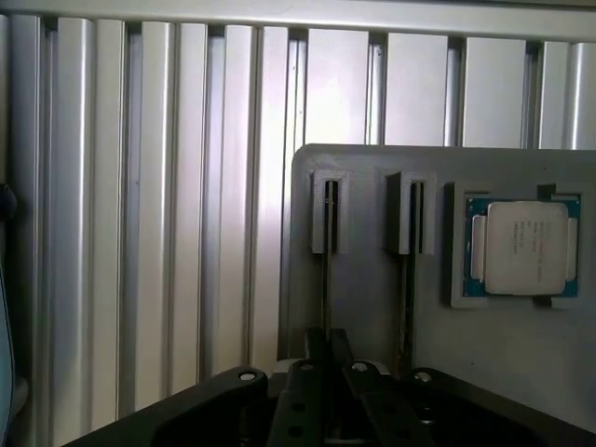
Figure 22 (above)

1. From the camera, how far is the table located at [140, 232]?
17.8 cm.
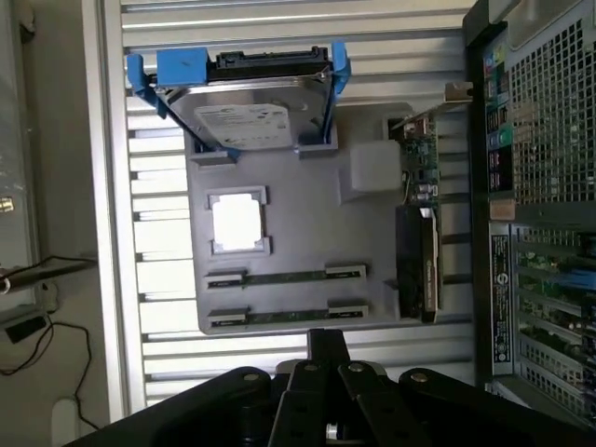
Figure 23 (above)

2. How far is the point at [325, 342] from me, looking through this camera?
13.4 cm.
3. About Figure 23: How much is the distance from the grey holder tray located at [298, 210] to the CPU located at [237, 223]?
5.9 cm.
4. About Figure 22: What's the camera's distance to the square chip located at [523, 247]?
16.5 cm.
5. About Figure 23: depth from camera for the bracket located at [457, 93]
22.8 cm.
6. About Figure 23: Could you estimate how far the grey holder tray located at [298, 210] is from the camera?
34.6 cm.
